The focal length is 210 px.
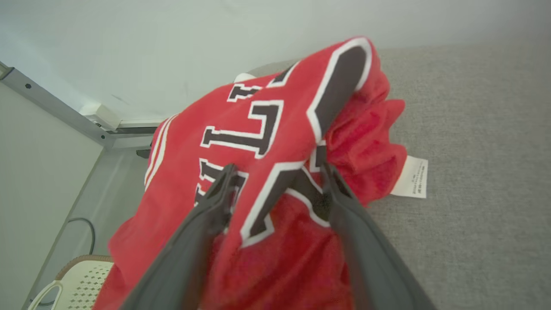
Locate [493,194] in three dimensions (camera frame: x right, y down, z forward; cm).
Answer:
(13.2, 2.8, 12.0)

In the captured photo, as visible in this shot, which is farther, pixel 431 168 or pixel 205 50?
pixel 205 50

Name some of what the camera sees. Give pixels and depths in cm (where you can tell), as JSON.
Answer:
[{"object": "grey metal rail", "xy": [51, 108], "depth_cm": 58.1}, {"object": "dark cable", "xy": [82, 219]}, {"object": "red jersey", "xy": [258, 129]}, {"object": "smooth grey floor", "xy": [112, 180], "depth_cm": 77.5}, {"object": "cream perforated chair seat", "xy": [78, 284]}]

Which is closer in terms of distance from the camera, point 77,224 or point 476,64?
point 476,64

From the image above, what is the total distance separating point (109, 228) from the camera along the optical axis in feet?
2.183

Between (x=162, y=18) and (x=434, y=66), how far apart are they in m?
0.439

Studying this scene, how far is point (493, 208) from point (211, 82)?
19.85 inches

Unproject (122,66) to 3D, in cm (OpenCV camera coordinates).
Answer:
(-37.2, -20.0, 50.4)

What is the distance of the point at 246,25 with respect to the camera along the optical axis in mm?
368

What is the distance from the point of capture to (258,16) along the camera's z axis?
0.352m

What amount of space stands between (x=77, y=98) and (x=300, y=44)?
73.3 cm

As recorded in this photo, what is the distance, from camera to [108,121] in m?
0.717

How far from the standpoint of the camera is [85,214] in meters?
0.690

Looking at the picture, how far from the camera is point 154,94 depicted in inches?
22.48

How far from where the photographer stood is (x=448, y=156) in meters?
0.142

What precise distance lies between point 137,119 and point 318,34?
0.630 metres

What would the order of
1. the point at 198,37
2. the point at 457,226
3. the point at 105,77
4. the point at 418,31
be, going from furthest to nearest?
the point at 105,77
the point at 198,37
the point at 418,31
the point at 457,226

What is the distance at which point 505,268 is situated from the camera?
10.0 centimetres
